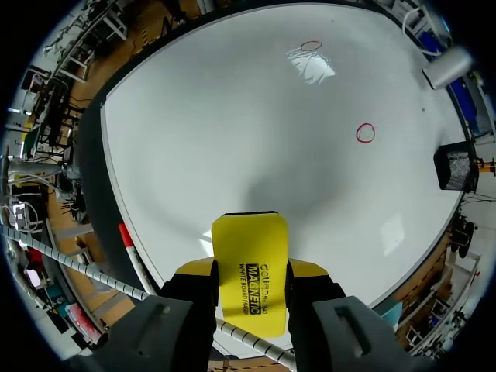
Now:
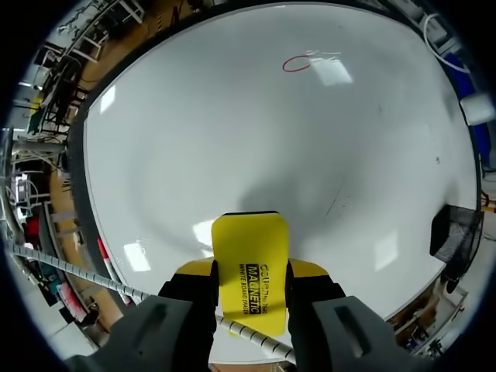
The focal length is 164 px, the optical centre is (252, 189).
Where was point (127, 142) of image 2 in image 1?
[165, 109]
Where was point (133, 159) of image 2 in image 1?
[175, 121]
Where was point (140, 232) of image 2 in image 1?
[183, 192]
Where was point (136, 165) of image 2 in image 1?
[179, 125]
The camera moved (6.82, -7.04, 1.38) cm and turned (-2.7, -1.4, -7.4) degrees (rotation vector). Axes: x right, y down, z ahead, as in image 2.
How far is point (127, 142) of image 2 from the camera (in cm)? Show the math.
Match in image 1: (165, 109)
Lens distortion: too large to triangulate
Estimated depth ≈ 16.7 cm
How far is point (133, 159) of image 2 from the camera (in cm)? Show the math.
Match in image 1: (175, 121)
Lens distortion: too large to triangulate
Estimated depth ≈ 16.6 cm
